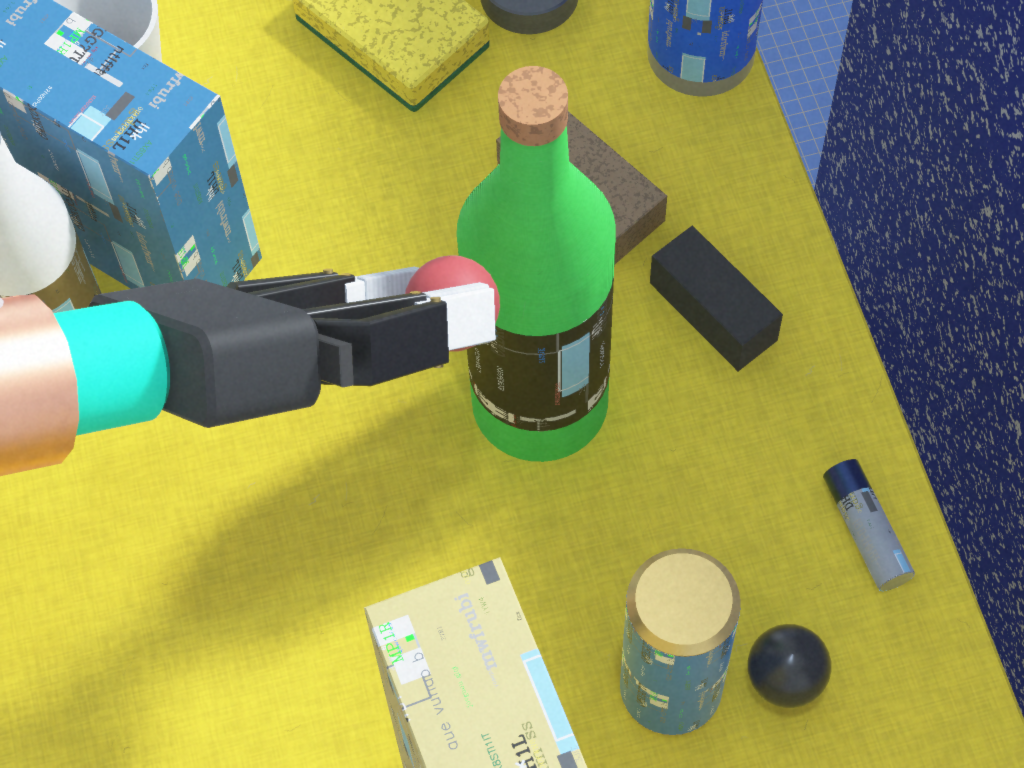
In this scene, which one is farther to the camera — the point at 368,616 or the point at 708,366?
the point at 708,366

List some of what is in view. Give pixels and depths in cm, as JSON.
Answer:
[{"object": "can", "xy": [677, 640], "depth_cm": 97.2}, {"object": "ball", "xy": [789, 666], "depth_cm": 106.2}]

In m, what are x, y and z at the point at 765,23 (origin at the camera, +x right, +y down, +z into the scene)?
(0.252, -0.359, 2.107)

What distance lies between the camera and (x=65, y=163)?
1106mm

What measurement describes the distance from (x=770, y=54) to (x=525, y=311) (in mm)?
1154

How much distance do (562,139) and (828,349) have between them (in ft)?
1.039

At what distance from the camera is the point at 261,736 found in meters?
1.095

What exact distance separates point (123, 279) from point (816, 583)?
0.425 m

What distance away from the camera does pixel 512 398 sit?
1.093 m

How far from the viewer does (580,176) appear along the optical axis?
0.979 meters

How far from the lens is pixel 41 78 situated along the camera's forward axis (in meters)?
1.076

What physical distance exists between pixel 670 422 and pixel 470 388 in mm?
112

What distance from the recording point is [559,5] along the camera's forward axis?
49.90 inches

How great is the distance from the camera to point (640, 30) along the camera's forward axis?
1.284m

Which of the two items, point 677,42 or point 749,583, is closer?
point 749,583

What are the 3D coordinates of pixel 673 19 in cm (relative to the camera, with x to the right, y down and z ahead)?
(9.2, -20.7, 120.4)

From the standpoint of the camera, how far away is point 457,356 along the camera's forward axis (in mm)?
1189
